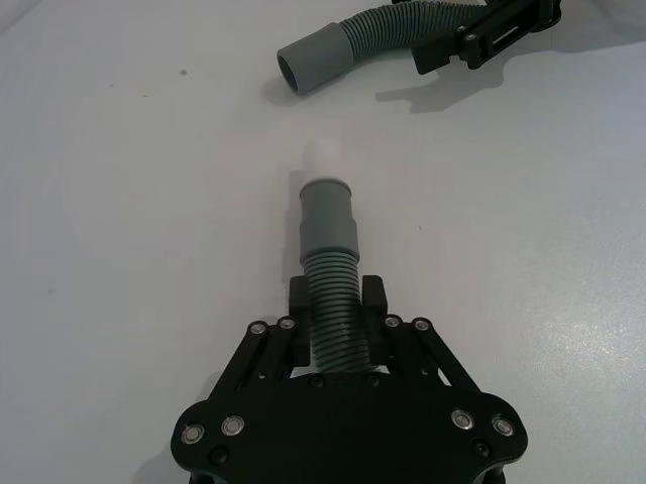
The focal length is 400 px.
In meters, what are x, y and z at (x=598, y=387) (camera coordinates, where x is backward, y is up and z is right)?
(-0.167, -0.061, 0.117)

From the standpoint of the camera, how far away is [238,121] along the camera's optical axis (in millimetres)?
231

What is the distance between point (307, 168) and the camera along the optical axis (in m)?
0.21

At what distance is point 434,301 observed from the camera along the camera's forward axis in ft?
0.59

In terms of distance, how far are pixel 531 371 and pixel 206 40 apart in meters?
0.28

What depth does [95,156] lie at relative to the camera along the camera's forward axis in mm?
211

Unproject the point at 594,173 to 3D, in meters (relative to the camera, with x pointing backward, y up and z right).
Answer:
(-0.229, 0.041, 0.158)

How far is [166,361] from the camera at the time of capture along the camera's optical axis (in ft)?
0.52

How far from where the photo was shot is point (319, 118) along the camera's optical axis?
0.24m

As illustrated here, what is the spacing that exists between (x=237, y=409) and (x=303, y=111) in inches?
7.47

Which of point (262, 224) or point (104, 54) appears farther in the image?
point (104, 54)

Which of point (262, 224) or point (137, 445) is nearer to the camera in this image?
point (137, 445)

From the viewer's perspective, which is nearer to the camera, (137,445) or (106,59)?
(137,445)

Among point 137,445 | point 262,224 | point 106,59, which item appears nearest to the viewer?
point 137,445

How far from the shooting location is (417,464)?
83 mm

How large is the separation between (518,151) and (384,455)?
8.19 inches

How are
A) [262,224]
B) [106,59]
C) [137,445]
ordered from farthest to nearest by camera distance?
[106,59] > [262,224] > [137,445]

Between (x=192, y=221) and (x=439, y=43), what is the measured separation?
0.545ft

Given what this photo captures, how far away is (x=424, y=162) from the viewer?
0.737ft

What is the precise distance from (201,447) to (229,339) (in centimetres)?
7.8

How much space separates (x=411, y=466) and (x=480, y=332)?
10.5 cm

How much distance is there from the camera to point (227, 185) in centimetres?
20.6

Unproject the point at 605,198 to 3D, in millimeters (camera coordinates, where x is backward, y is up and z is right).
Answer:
(-220, 26, 159)
